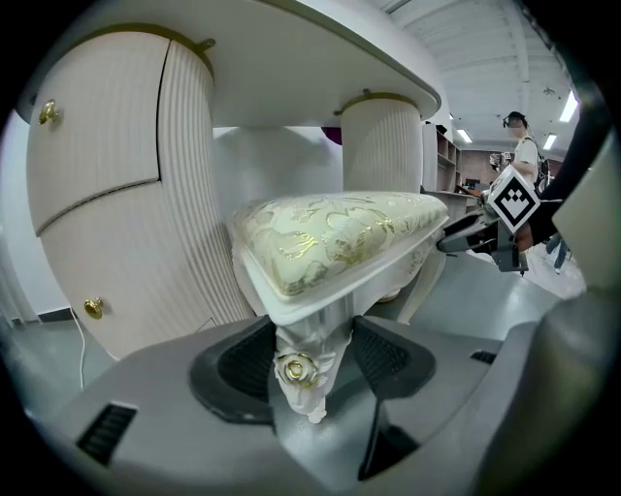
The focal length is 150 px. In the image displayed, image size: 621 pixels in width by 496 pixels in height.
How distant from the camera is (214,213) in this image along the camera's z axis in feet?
0.726

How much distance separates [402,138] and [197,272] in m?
0.564

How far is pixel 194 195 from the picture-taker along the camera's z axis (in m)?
0.172

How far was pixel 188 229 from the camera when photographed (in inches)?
6.61

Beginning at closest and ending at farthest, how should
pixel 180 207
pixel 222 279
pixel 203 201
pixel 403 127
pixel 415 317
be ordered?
pixel 180 207, pixel 203 201, pixel 222 279, pixel 403 127, pixel 415 317

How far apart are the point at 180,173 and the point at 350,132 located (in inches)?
18.26

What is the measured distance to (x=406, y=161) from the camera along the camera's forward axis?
0.340 meters

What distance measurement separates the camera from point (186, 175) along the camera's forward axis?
0.152 m

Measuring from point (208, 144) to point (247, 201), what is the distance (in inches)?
16.21

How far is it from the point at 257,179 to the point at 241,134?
206mm

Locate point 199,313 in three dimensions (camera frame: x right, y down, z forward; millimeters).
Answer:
(-181, 109, 193)

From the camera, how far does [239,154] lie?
1.646 feet

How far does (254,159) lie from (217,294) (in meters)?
0.551

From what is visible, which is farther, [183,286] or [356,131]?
[356,131]

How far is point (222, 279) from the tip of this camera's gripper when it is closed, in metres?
0.211

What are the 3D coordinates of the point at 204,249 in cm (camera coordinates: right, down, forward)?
(-16.5, 0.4, 19.9)

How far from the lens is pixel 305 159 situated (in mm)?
620

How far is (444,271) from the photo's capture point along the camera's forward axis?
638mm

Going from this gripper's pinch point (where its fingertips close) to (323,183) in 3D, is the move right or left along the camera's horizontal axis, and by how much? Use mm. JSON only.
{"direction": "right", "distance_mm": 58}

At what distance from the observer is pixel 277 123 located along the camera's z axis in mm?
482

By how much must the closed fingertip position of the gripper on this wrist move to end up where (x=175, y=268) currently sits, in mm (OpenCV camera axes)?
(-189, -24, 44)

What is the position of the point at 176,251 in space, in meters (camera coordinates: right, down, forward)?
(-0.176, 0.006, 0.152)

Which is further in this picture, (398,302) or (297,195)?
(297,195)

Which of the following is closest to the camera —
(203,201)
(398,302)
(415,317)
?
(203,201)

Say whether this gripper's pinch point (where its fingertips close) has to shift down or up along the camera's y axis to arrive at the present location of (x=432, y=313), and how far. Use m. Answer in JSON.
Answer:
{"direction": "down", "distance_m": 0.210}

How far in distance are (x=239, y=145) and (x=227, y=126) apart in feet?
0.307

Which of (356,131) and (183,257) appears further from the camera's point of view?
(356,131)
